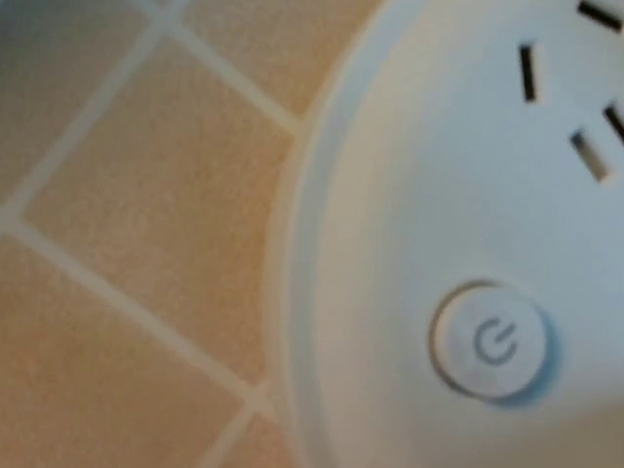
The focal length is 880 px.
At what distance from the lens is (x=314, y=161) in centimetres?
11.6

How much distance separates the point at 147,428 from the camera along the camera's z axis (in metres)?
0.139

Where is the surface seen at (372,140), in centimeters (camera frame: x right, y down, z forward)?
(0.8, -1.2, 11.6)

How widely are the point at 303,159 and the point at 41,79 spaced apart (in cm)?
4.6

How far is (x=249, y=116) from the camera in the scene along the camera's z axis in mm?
142

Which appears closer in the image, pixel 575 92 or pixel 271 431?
pixel 575 92

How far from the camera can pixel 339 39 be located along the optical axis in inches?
5.68

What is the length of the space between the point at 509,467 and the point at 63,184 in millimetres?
78

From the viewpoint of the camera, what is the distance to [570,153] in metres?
0.118

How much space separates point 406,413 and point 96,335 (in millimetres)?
51

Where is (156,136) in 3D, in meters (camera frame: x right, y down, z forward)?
(-0.024, -0.015, 0.140)

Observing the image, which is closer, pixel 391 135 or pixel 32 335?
pixel 391 135

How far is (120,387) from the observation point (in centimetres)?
13.8

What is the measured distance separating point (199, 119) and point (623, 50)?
0.065 meters

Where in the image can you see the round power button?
(492, 342)

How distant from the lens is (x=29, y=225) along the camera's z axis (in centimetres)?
13.7

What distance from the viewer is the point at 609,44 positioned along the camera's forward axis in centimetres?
12.0
